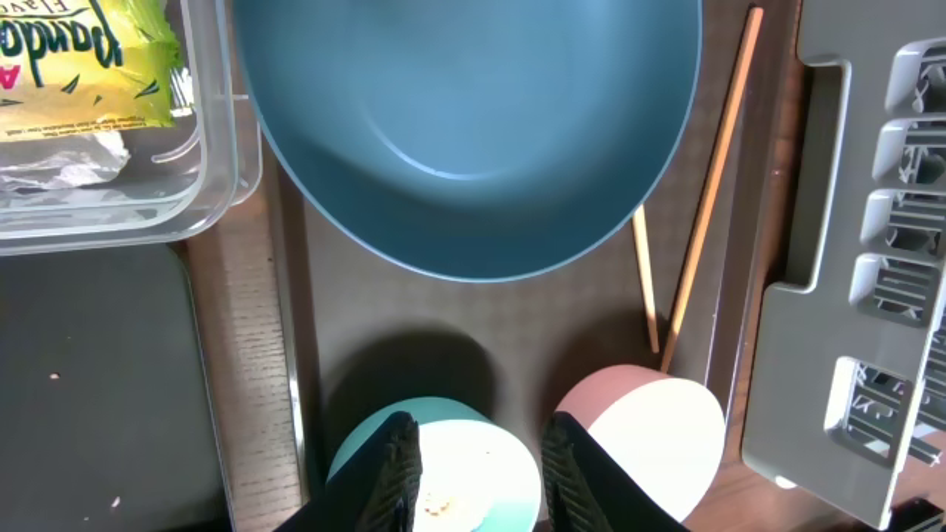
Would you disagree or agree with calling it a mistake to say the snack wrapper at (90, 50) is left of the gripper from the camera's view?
disagree

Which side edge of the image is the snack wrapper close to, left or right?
left

